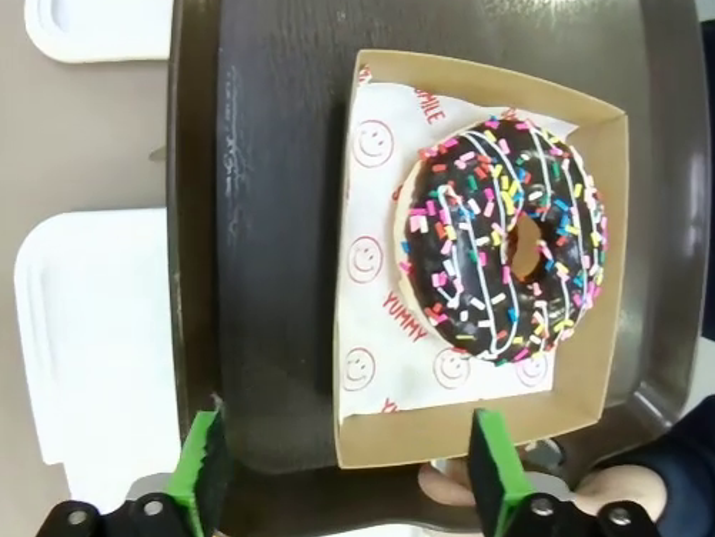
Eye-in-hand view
The surface at (267,17) appears at a camera distance of 18 cm.
Along the camera's viewing axis, the surface at (140,260) is 34 cm out.
The camera sees the surface at (160,256) at a depth of 35 cm.
The estimated distance from the surface at (160,256) to the surface at (267,17) is 22 cm.
In this image, the depth of the surface at (530,494) is roughly 10 cm.
The vector from the surface at (87,457) to the surface at (530,494) has a length of 36 cm.
The surface at (94,442) sits 34 cm from the camera.
From where the picture was taken, the surface at (97,444) is about 35 cm away.
